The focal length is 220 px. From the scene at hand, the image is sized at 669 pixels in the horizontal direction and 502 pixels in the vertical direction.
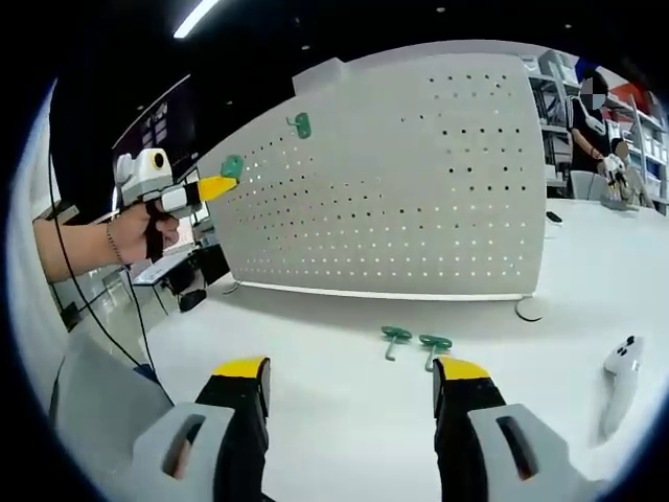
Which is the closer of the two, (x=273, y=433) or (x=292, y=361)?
(x=273, y=433)

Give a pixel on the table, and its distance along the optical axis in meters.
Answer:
(345,356), 0.281 meters

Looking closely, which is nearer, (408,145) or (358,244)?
(408,145)

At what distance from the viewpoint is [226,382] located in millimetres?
74

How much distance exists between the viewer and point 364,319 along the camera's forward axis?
1.142 ft

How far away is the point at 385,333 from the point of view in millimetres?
294

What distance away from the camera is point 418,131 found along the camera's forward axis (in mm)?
247

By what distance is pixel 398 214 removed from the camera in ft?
1.029

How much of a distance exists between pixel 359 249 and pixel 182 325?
47.9 cm

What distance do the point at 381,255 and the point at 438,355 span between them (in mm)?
180

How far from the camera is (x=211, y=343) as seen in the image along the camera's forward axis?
0.349 metres

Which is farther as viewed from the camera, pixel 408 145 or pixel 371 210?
pixel 371 210

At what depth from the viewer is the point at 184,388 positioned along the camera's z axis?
0.238 metres

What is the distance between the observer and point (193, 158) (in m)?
0.546

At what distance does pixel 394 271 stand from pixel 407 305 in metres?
0.062

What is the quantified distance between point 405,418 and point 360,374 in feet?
0.278

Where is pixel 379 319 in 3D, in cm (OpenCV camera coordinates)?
(5.2, 9.9, 33.8)

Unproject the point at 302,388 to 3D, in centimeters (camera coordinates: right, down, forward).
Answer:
(-5.6, 16.6, 23.8)
